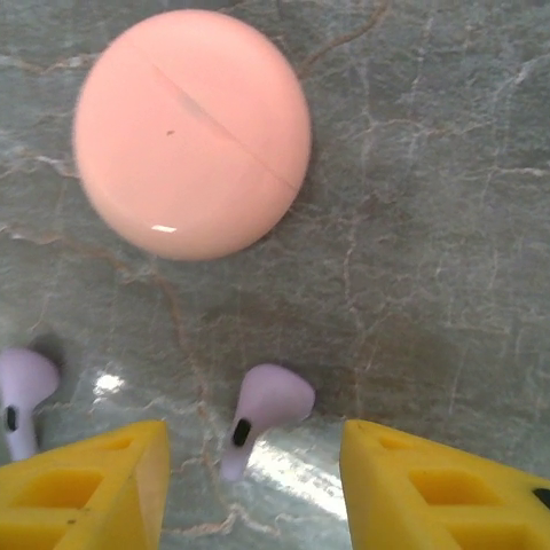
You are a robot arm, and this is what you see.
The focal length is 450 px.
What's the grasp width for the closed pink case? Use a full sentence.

Side to side, the width of the closed pink case is about 4.8 cm.

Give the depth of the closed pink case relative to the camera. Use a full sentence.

In camera coordinates, the closed pink case has a depth of 8.4 cm.

